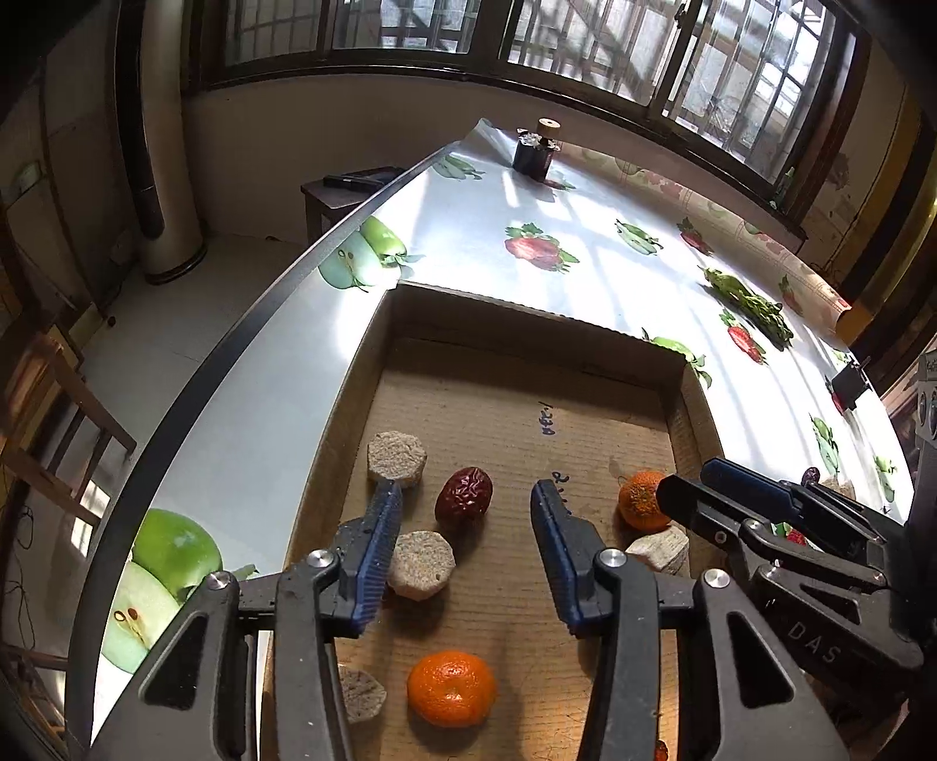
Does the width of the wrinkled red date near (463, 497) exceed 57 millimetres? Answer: No.
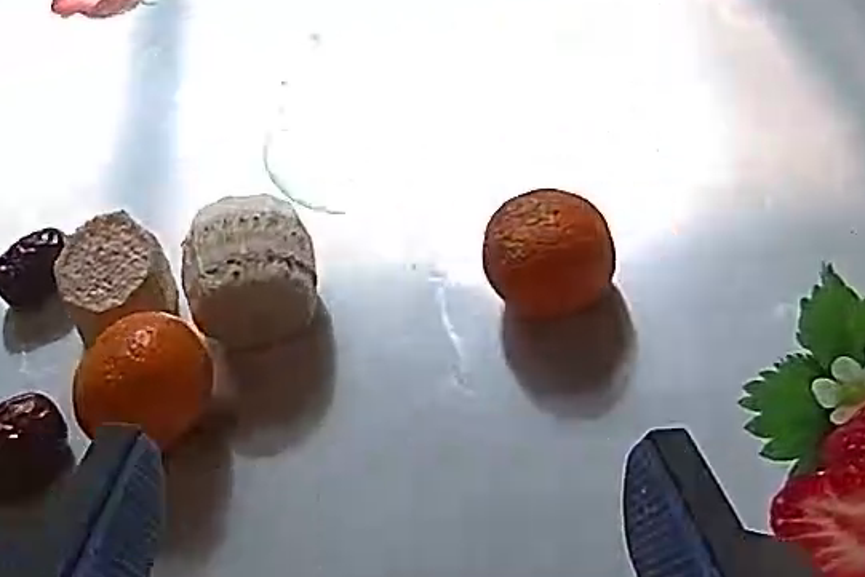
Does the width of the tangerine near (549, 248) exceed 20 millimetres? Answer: Yes.
